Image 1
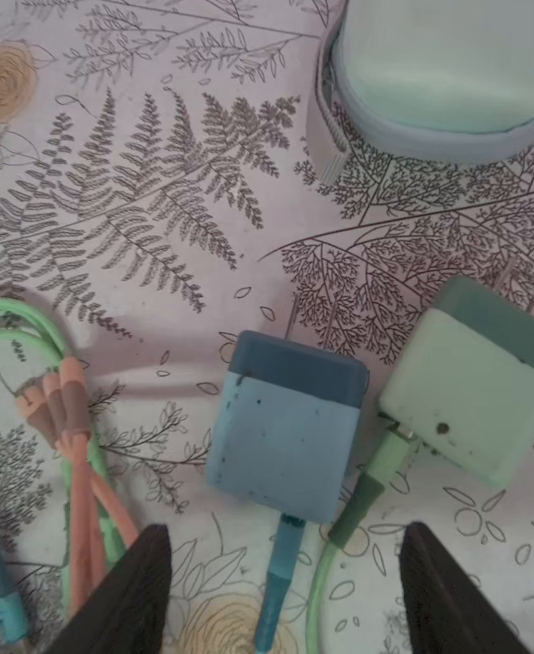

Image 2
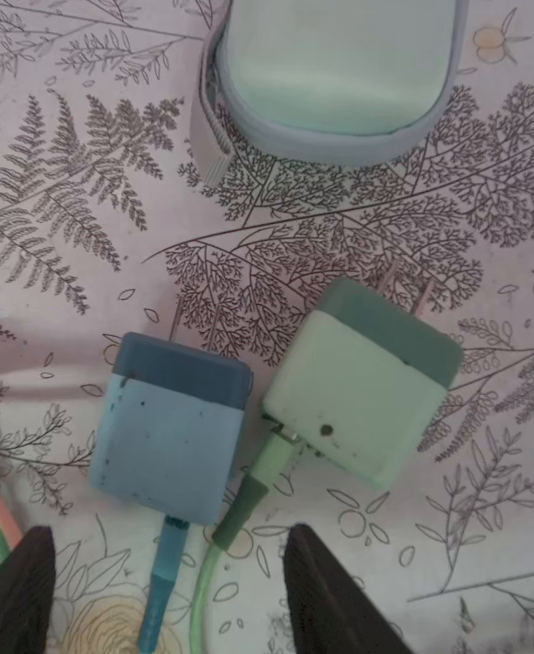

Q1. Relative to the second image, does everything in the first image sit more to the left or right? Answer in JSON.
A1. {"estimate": "right"}

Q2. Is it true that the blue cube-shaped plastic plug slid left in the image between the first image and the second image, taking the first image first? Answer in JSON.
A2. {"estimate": "yes"}

